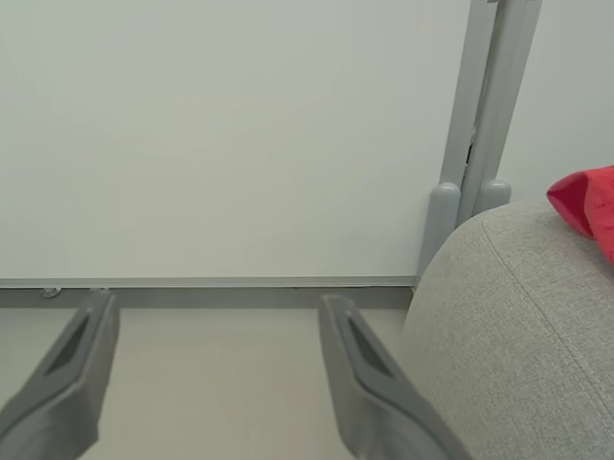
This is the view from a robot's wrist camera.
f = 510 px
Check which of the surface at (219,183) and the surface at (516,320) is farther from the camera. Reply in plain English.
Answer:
Of the two, the surface at (219,183) and the surface at (516,320), the farther is the surface at (219,183).
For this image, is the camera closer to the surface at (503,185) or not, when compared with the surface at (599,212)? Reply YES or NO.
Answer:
NO.
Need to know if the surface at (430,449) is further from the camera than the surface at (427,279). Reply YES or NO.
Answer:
NO.
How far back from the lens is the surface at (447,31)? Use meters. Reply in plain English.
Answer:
The surface at (447,31) appears at a camera distance of 0.66m.
